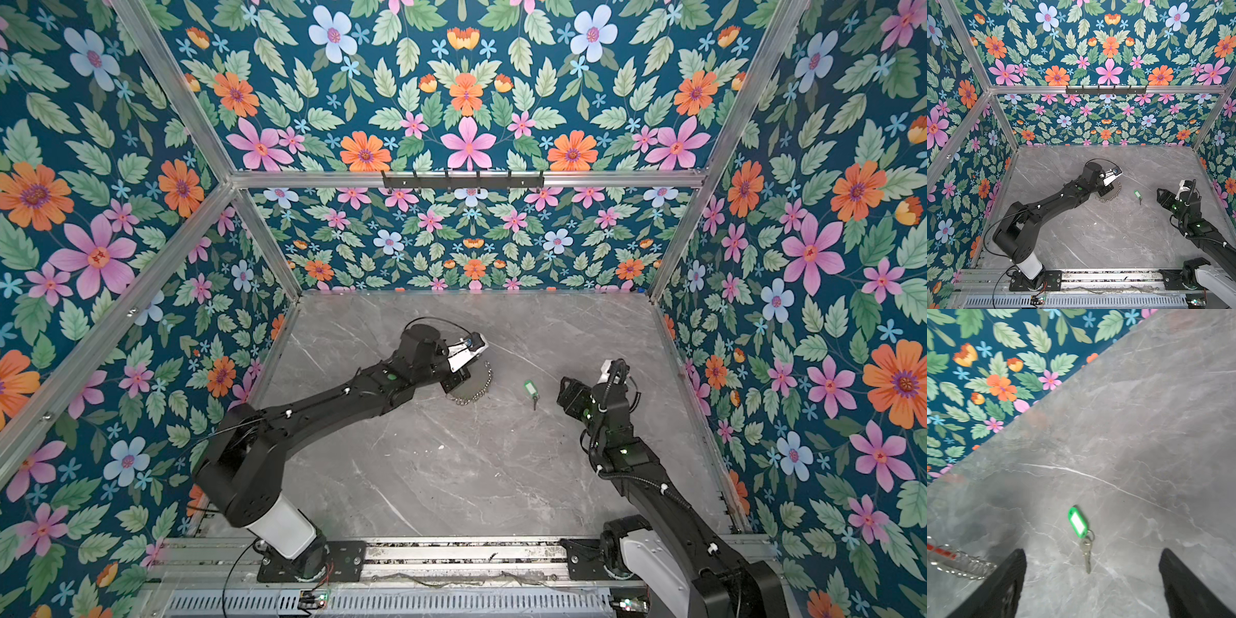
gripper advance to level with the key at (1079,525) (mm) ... 124
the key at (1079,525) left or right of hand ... left
